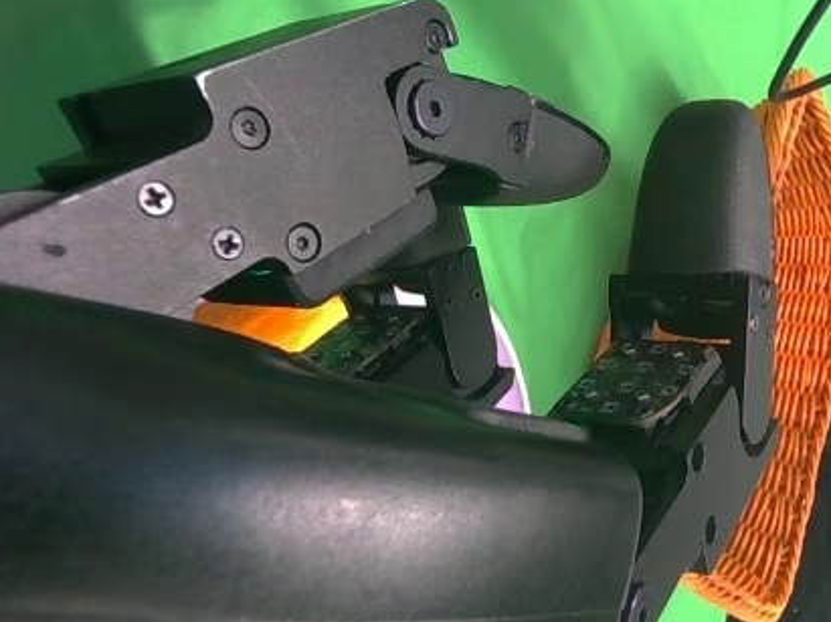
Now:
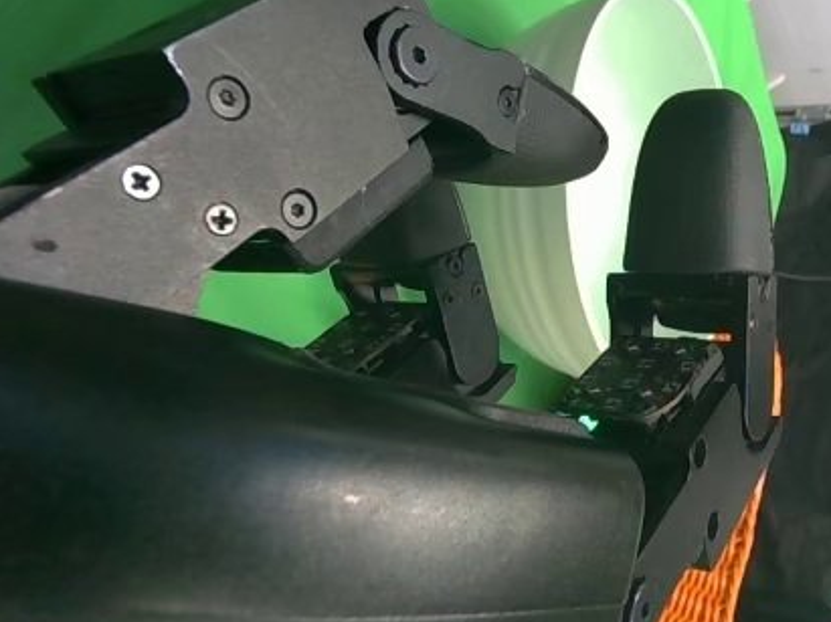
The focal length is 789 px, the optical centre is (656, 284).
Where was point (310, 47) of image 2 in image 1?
moved
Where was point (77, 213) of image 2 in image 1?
on the gripper
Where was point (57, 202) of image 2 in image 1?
on the gripper
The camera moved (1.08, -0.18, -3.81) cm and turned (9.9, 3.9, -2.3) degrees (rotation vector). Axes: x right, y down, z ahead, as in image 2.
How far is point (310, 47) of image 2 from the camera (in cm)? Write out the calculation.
In image 1: it moved, so can't triangulate
Depth by eye ≈ 10.8 cm
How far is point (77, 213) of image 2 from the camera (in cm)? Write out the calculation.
In image 1: it moves with the camera, so can't triangulate
Depth by eye ≈ 8.1 cm
